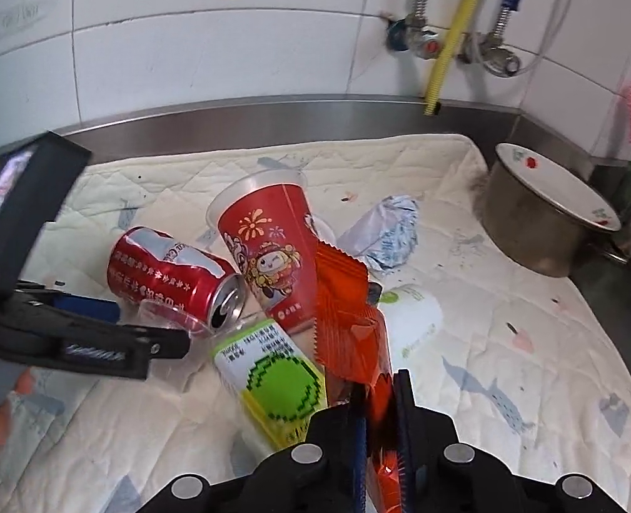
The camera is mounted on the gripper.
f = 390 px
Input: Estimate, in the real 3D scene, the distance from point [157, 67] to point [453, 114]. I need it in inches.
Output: About 15.6 in.
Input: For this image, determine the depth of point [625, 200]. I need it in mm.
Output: Maybe 424 mm.
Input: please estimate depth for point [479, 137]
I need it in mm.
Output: Point [479, 137] sits about 544 mm away.
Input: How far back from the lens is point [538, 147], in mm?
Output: Looks like 521 mm.
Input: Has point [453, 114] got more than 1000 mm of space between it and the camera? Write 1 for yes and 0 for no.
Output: 0
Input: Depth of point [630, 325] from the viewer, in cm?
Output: The camera is 35.6 cm from point [630, 325].
